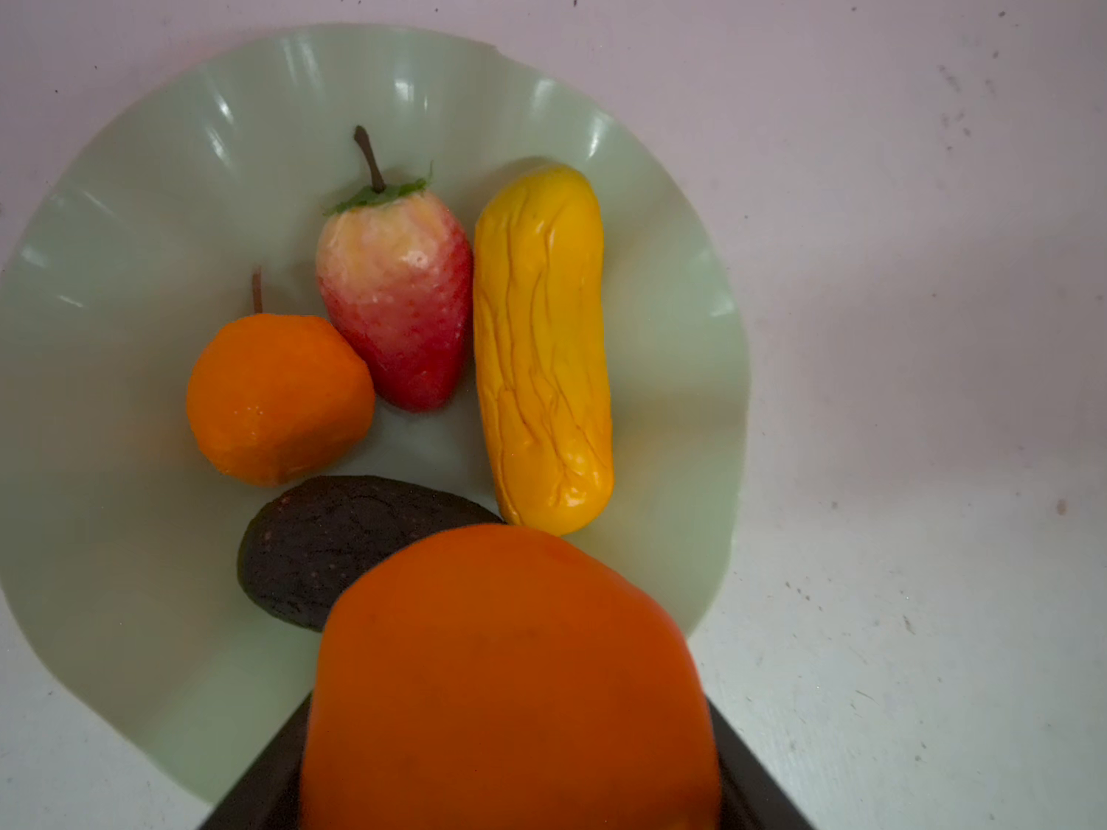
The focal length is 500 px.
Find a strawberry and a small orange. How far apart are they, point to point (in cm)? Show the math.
Strawberry: pixel (395, 307), depth ≈ 16.8 cm
Small orange: pixel (279, 399), depth ≈ 15.4 cm
Gap in the image plane ≈ 4.5 cm
Depth gap = 16.8 - 15.4 = 1.4 cm
Total distance = √(gap in the image plane² + depth gap²) = √(4.5² + 1.4²) = 4.7 cm
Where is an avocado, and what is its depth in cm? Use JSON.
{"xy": [319, 555], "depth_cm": 15.3}
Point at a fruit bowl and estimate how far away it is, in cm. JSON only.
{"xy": [35, 428], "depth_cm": 14.8}
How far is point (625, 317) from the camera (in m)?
0.193
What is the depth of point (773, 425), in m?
0.234
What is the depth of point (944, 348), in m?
0.254
